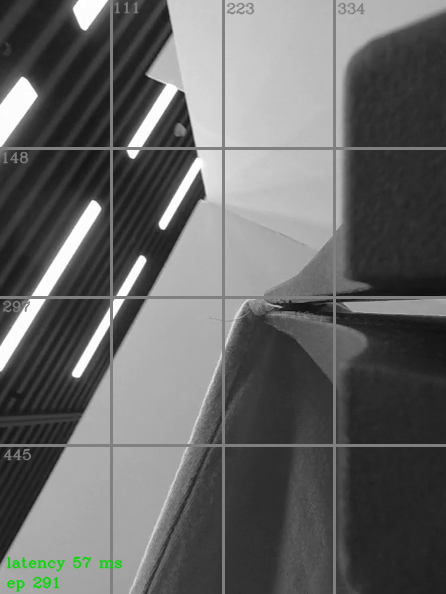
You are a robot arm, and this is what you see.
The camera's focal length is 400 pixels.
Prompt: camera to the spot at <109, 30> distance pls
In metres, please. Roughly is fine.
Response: roughly 2.2 metres

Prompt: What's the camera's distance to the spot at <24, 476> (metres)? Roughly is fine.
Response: roughly 3.0 metres

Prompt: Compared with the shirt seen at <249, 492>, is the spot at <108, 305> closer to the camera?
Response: no

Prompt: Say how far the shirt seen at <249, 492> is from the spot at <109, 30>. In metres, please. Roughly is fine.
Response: roughly 2.6 metres

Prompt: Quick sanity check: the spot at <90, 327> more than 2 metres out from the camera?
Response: yes

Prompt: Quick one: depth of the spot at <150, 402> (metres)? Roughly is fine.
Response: roughly 0.8 metres

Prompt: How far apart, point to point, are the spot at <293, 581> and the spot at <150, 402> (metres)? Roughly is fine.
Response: roughly 0.6 metres

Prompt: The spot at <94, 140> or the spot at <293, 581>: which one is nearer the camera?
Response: the spot at <293, 581>

